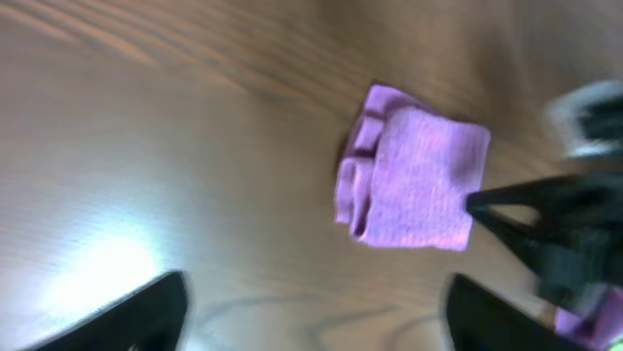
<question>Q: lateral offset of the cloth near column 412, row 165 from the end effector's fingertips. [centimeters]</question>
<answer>It's 9.9 cm right.</answer>
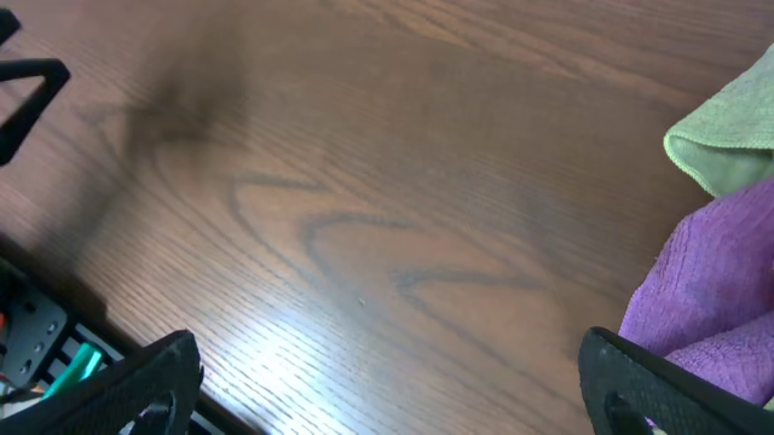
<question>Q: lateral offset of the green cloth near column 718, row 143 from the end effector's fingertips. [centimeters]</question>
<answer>It's 23.0 cm right.</answer>
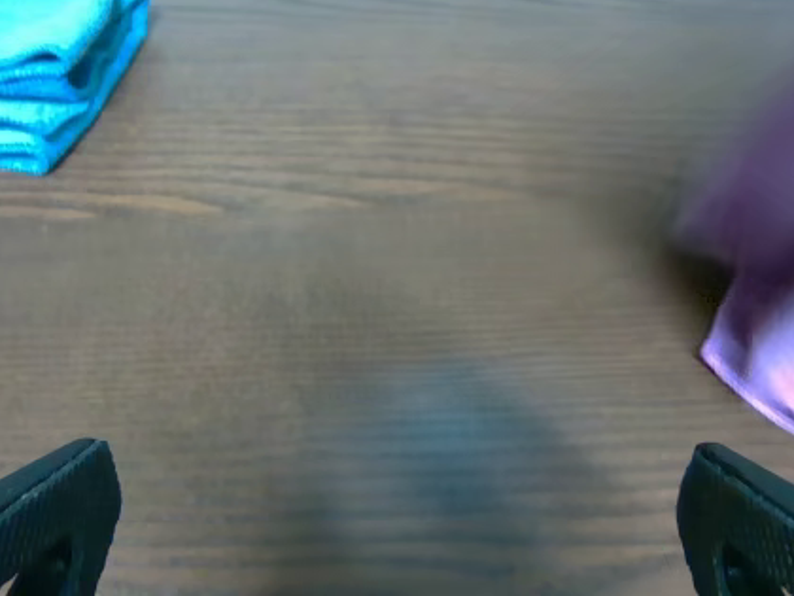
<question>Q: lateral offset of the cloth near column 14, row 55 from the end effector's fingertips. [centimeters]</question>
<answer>It's 19.4 cm left.</answer>
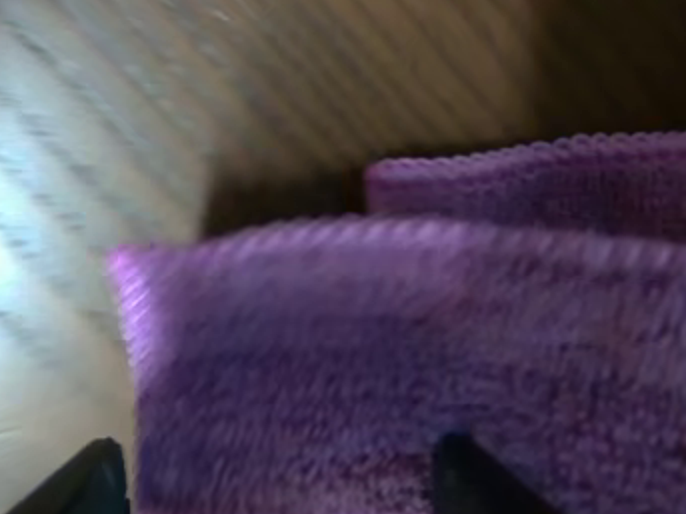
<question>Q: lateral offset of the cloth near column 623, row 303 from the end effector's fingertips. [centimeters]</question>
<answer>It's 5.0 cm right.</answer>
